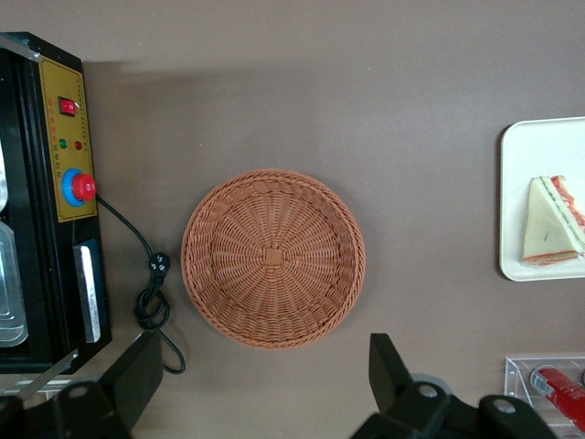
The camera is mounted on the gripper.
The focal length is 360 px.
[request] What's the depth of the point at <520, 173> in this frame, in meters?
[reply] Somewhere near 0.579 meters.
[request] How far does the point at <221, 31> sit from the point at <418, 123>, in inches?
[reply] I'd say 13.8 inches.
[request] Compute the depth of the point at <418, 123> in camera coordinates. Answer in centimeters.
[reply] The point at <418, 123> sits about 57.5 centimeters away.
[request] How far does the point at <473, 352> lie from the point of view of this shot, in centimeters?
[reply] It's roughly 62.8 centimeters from the lens.
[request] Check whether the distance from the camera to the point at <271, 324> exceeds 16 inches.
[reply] Yes.
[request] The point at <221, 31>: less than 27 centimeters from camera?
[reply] No.
